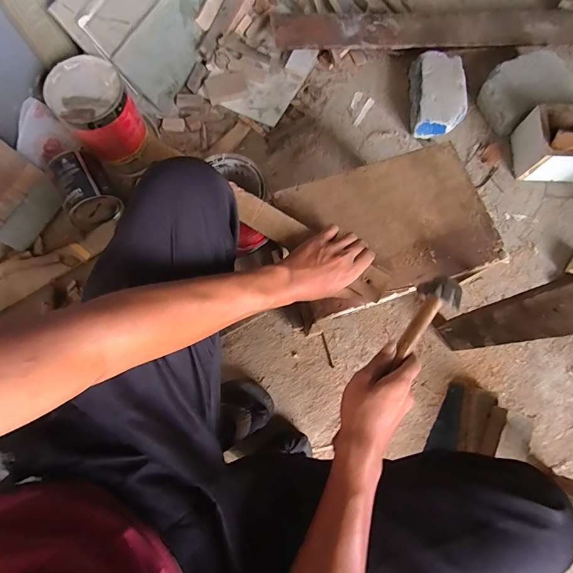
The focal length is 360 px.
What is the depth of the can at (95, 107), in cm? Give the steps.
Endpoints: (49, 72), (142, 170)
Physical span ≈ 29.6 cm
Span in the image = √((142 − 49)² + (170 − 72)²) = 135 px
Depth = focal length × physical span ÷ span in the image = 360 × 29.6 ÷ 135 = 78.9 cm
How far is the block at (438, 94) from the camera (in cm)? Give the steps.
Endpoints: (437, 51), (439, 136)
Physical span ≈ 20.0 cm
Span in the image = √((439 − 437)² + (136 − 51)²) = 85 px
Depth = focal length × physical span ÷ span in the image = 360 × 20.0 ÷ 85 = 84.7 cm
